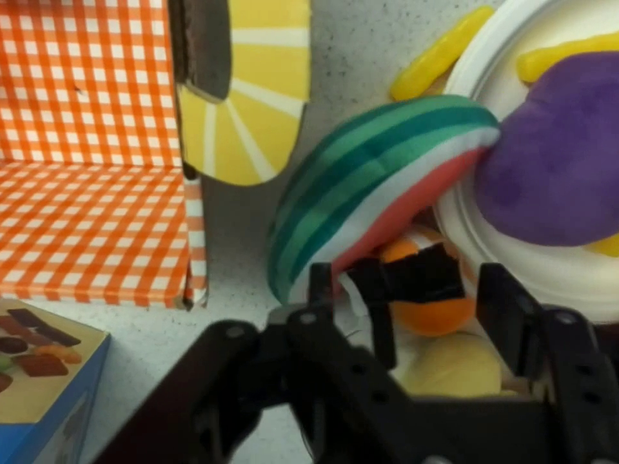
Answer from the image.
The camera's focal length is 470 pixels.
If the box at column 0, row 363 were pushed a little toward the right edge of the frame, would it get farther from the centre?
Answer:
No.
Pulling a string tight with the watermelon plushie at column 396, row 155 as the anchor and the purple toy at column 599, row 152 as the far end, which way does it stretch in the image, left or right?
Answer:
Right.
After the wrist spins the camera half a turn around its viewing axis, where would the watermelon plushie at column 396, row 155 be relative to the purple toy at column 599, row 152: left or right?
Answer:
Right.
